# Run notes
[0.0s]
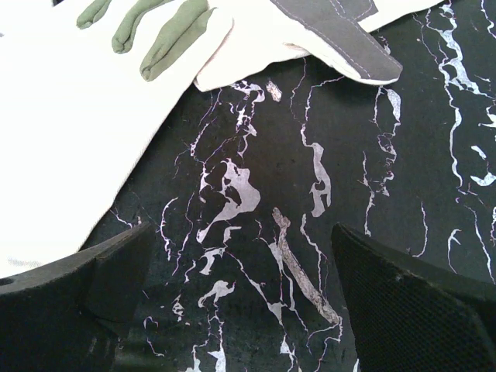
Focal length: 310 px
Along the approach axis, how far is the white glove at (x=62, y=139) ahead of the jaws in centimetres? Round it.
7 cm
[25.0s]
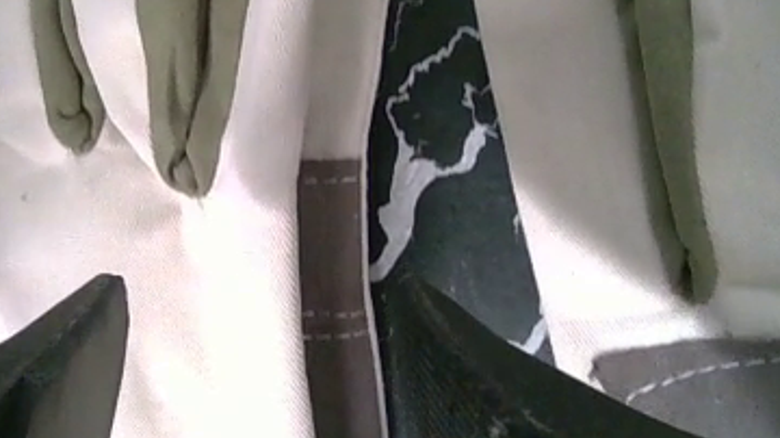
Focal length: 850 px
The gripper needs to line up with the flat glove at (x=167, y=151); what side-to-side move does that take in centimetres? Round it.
Left: 2 cm
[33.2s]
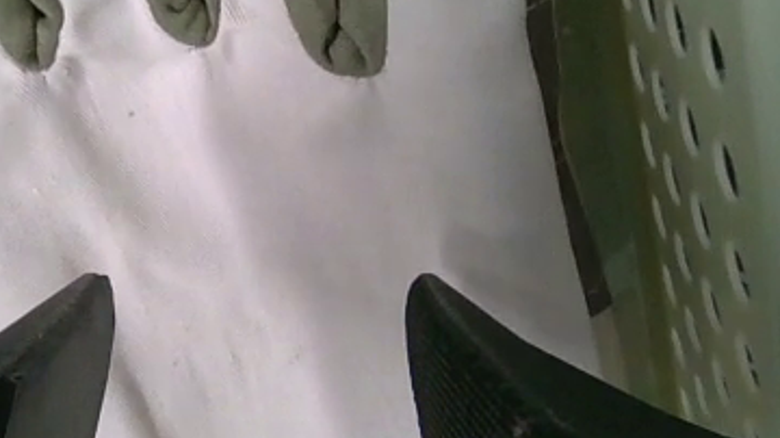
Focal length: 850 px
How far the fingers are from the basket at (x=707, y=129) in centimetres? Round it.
8 cm
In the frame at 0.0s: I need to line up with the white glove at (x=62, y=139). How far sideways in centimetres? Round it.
Left: 12 cm
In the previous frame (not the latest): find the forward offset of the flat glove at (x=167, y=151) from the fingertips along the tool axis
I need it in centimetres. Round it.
4 cm
